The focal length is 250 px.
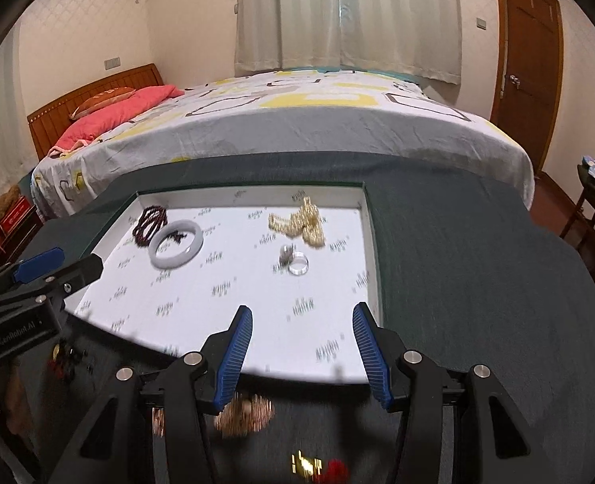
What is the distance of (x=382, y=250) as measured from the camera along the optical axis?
0.238 m

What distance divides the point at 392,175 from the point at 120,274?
0.415 m

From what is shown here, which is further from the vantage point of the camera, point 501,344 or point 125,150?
point 125,150

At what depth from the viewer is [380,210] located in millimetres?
292

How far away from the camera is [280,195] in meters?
0.287

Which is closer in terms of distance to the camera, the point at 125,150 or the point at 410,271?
the point at 410,271

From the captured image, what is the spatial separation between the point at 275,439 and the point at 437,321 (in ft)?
0.506

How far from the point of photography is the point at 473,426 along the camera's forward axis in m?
0.040

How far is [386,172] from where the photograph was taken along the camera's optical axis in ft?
1.233

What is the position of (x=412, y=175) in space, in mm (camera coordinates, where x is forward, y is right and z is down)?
(367, 190, -112)

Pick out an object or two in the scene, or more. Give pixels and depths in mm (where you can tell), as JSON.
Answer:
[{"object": "dark cloth table", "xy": [479, 282], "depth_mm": 194}, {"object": "white-lined tray", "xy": [370, 262]}, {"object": "pale jade bangle", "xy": [175, 249]}, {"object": "bed", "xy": [300, 114], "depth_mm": 433}, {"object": "dark red bead string", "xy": [150, 221]}, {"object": "pearl ring", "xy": [298, 264]}]

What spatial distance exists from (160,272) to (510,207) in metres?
0.525

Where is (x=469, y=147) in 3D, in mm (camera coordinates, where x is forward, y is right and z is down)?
(377, 346, -194)

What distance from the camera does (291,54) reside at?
1.371 m

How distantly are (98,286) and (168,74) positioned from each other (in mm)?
2297

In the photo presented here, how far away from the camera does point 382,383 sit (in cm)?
6.6

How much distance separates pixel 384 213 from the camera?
0.287 meters
